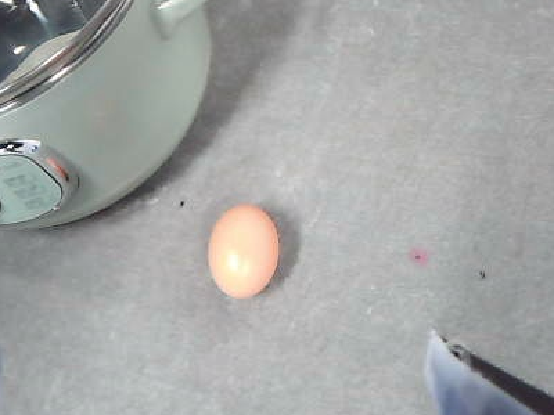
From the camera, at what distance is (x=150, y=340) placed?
38.4 cm

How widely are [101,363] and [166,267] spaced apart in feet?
0.240

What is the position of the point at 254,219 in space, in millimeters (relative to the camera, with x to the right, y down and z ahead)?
(-14, 7, 372)

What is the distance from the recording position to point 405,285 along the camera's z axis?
0.376 metres

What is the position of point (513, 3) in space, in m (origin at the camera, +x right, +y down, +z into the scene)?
(0.162, -0.141, 0.453)

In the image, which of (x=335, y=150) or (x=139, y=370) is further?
(x=335, y=150)

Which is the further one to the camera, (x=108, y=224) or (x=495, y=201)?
(x=108, y=224)

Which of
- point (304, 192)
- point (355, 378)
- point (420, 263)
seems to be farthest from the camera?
point (304, 192)

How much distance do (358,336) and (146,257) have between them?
0.483ft

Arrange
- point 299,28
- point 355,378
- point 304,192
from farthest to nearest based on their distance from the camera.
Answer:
point 299,28
point 304,192
point 355,378

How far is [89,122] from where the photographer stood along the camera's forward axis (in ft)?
1.124

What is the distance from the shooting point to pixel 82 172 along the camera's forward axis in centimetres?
36.5

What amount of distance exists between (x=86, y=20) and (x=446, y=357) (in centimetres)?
41.8

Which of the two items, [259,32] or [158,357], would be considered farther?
[259,32]

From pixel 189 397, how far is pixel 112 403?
0.048 metres

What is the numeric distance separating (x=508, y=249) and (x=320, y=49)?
195mm

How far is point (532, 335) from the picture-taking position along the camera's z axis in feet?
1.160

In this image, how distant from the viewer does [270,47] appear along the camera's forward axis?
1.548 feet

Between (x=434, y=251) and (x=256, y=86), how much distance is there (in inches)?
6.88

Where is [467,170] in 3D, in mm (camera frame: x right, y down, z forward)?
(118, -23, 403)

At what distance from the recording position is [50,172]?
34.6 cm

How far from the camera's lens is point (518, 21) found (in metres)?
0.446

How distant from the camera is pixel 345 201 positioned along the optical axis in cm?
40.7
